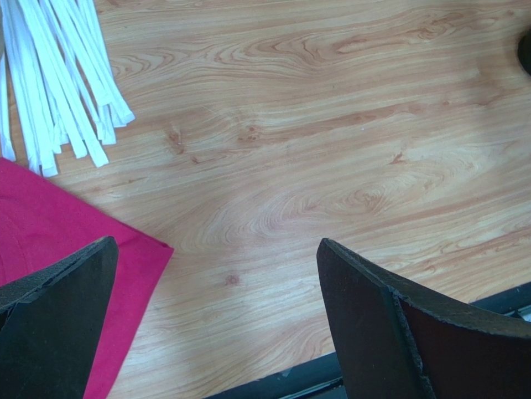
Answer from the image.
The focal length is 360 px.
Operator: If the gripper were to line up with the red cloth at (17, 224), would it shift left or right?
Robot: Left.
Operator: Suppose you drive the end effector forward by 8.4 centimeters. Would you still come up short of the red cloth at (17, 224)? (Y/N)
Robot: Y.
